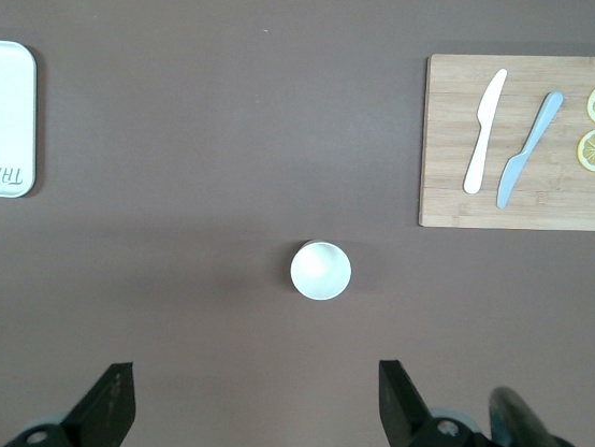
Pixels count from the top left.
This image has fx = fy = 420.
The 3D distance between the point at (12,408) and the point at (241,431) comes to 365 mm.
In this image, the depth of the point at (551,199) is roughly 597 mm.
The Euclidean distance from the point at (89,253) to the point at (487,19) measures 662 mm.
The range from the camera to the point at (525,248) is 617 mm.
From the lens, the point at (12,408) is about 643 mm away.
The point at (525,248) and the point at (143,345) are 590 mm apart.
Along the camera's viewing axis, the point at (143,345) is 631 mm out.
